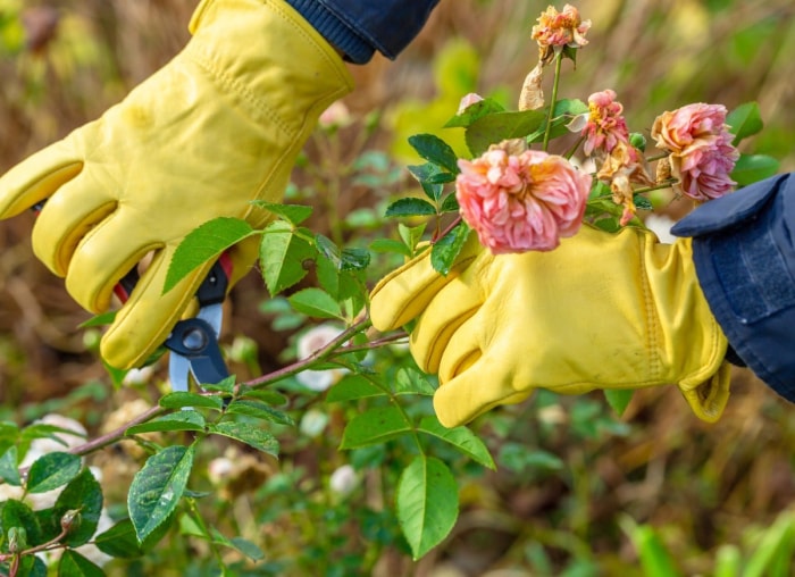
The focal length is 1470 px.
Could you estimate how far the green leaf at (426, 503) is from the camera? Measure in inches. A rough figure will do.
33 inches
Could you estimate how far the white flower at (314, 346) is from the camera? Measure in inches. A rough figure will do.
44 inches
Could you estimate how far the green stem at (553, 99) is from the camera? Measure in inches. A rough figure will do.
30 inches
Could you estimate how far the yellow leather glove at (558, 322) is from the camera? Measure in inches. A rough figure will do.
31 inches
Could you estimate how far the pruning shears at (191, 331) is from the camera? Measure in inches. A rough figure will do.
37 inches
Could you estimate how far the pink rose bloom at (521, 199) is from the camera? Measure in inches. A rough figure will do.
28 inches
